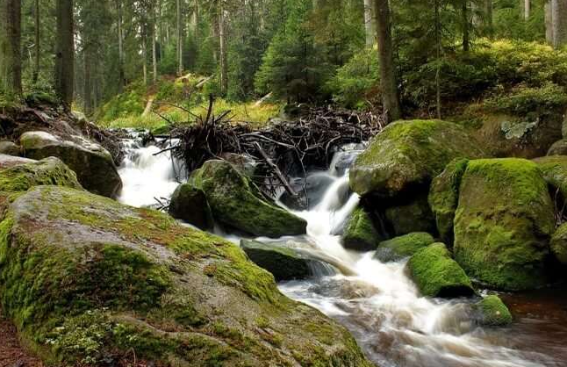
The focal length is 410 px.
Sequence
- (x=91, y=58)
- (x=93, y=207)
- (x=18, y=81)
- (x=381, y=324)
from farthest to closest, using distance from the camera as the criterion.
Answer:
(x=91, y=58), (x=18, y=81), (x=381, y=324), (x=93, y=207)

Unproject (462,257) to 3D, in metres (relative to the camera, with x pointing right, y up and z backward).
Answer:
(2.64, -1.10, -6.12)

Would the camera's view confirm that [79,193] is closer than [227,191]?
Yes

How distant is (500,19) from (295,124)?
13880mm

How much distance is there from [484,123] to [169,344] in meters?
10.2

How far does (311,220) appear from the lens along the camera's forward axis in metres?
8.70

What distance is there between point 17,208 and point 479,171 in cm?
614

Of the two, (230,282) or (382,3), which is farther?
(382,3)

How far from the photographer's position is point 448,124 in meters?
8.42

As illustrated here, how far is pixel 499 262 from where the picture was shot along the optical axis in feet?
18.6

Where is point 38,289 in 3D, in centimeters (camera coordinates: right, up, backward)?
(-129, -56, -219)

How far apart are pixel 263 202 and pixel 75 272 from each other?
5705 millimetres

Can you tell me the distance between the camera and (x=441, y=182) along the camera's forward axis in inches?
276

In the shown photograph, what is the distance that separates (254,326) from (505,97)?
32.4 ft

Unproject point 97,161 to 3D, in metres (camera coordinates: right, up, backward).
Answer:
(-3.63, 0.44, -8.12)

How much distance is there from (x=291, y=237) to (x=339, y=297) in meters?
2.26

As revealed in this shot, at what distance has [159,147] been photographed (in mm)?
11608

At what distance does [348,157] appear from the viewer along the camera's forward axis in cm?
1031

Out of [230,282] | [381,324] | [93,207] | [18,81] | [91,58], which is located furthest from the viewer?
[91,58]

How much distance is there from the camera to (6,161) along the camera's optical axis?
572 centimetres

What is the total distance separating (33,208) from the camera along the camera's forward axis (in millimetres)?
2814

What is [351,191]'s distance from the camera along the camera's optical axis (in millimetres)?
8824

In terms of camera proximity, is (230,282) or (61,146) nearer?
(230,282)
